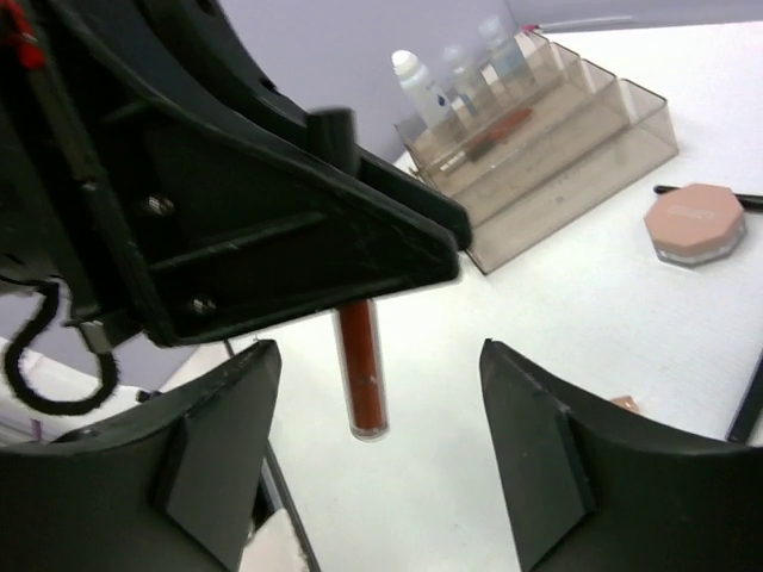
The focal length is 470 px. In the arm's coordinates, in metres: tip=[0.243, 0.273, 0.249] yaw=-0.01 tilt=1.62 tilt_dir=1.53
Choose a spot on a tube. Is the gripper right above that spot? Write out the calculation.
Tube: pixel (361, 379)
Where the gripper would land: (377, 349)
Gap right in the picture: about -0.005 m
Gap up in the picture: about -0.009 m
Picture right, in the arm's axes = (cos(yaw), sin(yaw)) = (cos(-0.01), sin(-0.01)) = (1.000, -0.010)
Picture up, in the arm's axes = (-sin(yaw), cos(yaw)) = (0.010, 1.000)
Move = gap right * picture right + gap up * picture up = -0.005 * (1.000, -0.010) + (-0.009) * (0.010, 1.000) = (-0.005, -0.009) m
Target = tip + move = (0.243, 0.273) + (-0.005, -0.009) = (0.238, 0.264) m
Length of the move = sqrt((-0.005)^2 + (-0.009)^2) = 0.010 m
Lined up (within 0.02 m)? 0.010 < 0.02, so yes
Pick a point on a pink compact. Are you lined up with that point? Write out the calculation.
Pink compact: pixel (694, 223)
Where the gripper would land: (377, 349)
Gap right in the picture: about 0.142 m
Gap up in the picture: about 0.200 m
Picture right, in the arm's axes = (cos(yaw), sin(yaw)) = (cos(-0.01), sin(-0.01)) = (1.000, -0.010)
Picture up, in the arm's axes = (-sin(yaw), cos(yaw)) = (0.010, 1.000)
Move = gap right * picture right + gap up * picture up = 0.142 * (1.000, -0.010) + 0.200 * (0.010, 1.000) = (0.144, 0.199) m
Target = tip + move = (0.243, 0.273) + (0.144, 0.199) = (0.387, 0.472) m
Length of the move = sqrt(0.144^2 + 0.199^2) = 0.246 m
Lined up (within 0.02 m)? 0.246 >= 0.02, so no
